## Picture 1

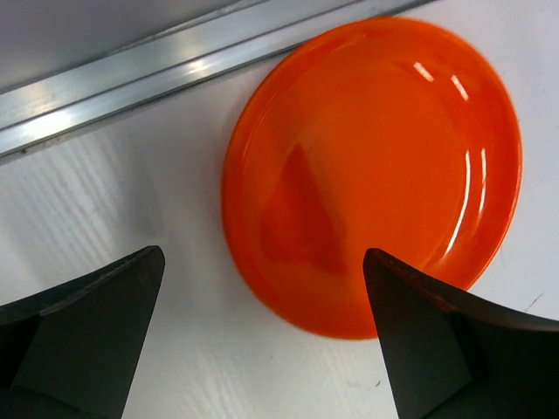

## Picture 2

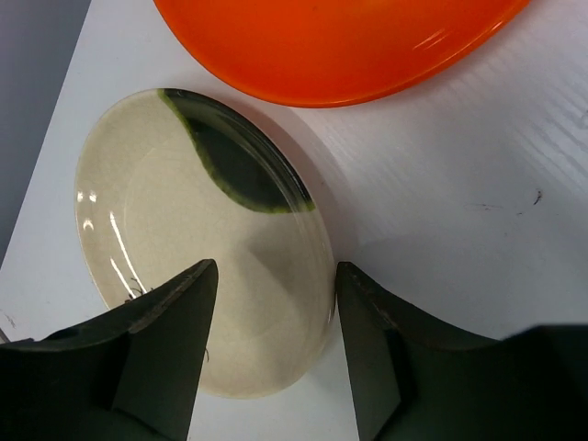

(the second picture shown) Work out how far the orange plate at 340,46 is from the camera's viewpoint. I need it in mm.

120 millimeters.

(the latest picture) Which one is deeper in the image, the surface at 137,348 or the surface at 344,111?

The surface at 344,111.

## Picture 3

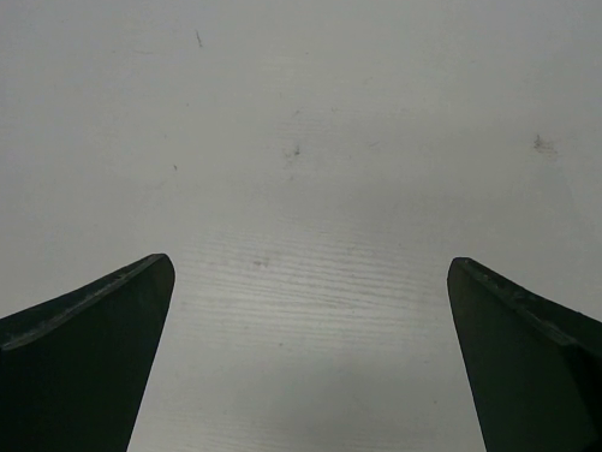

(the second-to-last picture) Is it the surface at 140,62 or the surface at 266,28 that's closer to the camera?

The surface at 266,28.

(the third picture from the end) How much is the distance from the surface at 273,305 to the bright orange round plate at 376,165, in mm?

84 millimeters.

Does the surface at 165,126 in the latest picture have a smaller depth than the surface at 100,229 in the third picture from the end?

No.

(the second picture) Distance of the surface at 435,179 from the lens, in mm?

123 millimeters.

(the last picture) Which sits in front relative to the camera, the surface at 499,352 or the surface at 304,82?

The surface at 499,352.

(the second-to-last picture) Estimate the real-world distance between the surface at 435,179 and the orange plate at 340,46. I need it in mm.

56 millimeters.

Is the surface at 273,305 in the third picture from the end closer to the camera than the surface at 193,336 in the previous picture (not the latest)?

No.

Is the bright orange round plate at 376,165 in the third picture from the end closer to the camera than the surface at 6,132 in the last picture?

Yes.

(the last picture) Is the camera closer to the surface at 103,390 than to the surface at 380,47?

Yes.

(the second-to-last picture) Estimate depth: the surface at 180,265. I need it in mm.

190 millimeters.

